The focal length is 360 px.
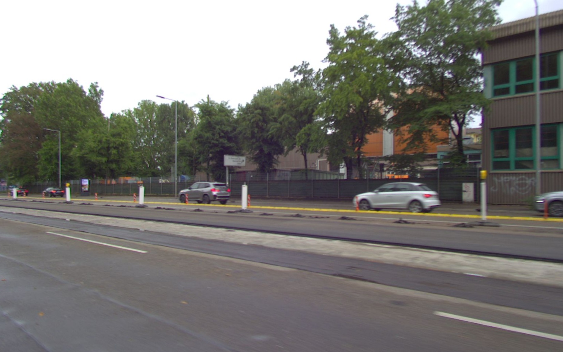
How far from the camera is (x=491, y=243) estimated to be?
7405 millimetres

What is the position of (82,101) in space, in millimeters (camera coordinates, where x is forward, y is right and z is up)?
(67204, -37564, 13685)

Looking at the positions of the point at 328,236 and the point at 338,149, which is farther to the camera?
the point at 338,149

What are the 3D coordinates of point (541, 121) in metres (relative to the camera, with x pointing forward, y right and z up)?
(21.45, 14.64, 2.97)

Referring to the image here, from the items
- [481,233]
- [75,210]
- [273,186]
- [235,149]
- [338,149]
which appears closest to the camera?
[481,233]

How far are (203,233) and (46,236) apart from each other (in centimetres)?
424

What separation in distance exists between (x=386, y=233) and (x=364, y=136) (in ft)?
72.5

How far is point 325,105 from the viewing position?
79.2 feet

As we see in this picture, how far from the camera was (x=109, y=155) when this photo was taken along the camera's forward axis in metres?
51.6

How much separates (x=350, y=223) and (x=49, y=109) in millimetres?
67174

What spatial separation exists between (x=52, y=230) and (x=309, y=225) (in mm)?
7879

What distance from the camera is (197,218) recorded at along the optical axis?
13380 millimetres

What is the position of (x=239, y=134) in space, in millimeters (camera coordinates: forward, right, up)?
(38340, -4426, 4237)

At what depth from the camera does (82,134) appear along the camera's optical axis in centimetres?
5635

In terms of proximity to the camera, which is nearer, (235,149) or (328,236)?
(328,236)

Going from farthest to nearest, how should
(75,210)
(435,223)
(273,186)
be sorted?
(273,186)
(75,210)
(435,223)

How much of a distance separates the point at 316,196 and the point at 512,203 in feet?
44.8

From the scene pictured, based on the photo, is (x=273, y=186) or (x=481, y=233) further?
(x=273, y=186)

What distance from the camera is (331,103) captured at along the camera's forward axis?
23914 mm

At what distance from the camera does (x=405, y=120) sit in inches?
946

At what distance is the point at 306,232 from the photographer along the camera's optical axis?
9768 mm

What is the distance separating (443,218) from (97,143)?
50.6 meters

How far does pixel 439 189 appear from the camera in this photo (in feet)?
52.9
